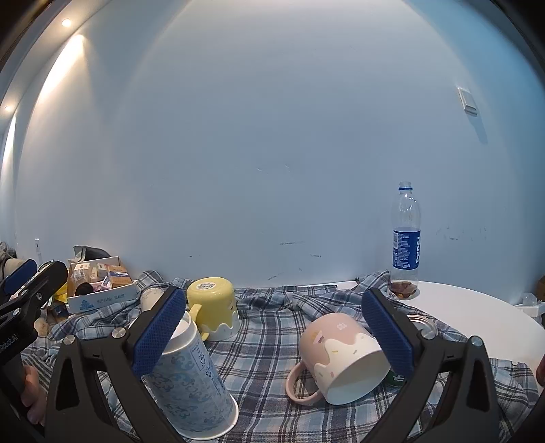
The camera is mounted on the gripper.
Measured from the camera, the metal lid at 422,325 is 178 mm away.
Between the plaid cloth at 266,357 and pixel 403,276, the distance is 313 mm.
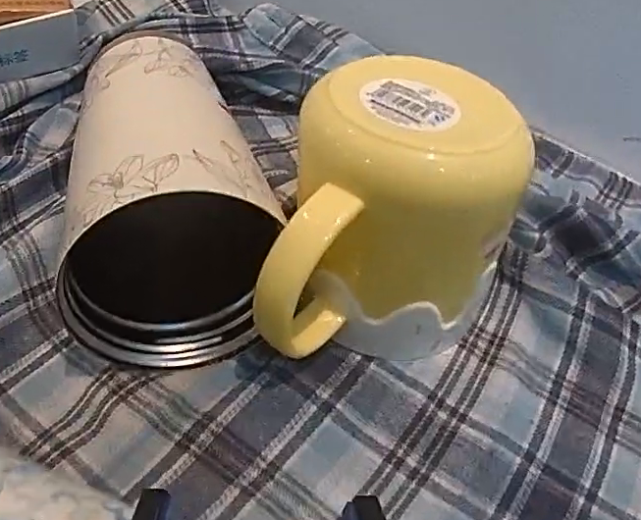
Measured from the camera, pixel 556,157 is 355 mm away.
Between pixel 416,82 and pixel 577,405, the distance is 142 mm.
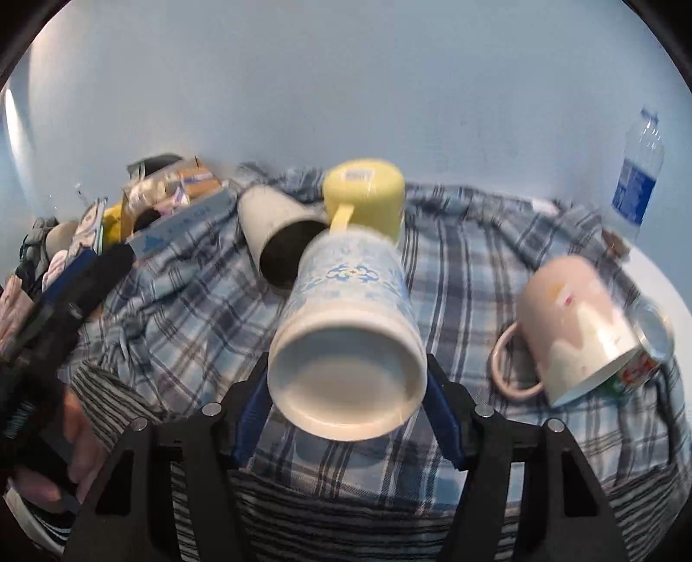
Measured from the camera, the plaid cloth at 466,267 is 268 mm away.
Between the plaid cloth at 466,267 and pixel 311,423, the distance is 240 mm.
